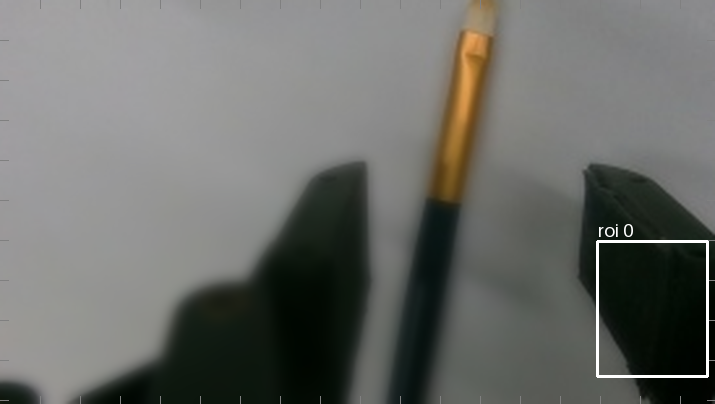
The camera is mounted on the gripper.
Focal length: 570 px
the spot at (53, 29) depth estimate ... 134 millimetres
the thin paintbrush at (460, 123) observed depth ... 111 millimetres
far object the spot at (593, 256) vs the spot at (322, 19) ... the spot at (322, 19)
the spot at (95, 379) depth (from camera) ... 138 millimetres
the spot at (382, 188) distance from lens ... 122 millimetres
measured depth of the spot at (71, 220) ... 137 millimetres
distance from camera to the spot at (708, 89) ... 107 millimetres
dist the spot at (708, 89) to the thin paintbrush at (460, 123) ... 52 millimetres
